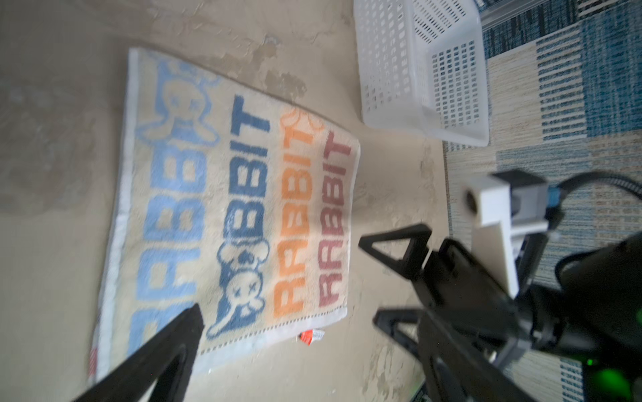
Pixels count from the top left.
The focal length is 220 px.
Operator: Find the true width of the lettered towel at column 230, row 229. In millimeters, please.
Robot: Roughly 260 mm.
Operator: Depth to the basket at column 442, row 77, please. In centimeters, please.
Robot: 52.0 cm, roughly.
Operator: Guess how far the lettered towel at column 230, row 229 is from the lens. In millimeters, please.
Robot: Somewhere near 218 mm.
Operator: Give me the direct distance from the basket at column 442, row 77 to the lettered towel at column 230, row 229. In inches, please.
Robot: Roughly 22.3 in in a straight line.
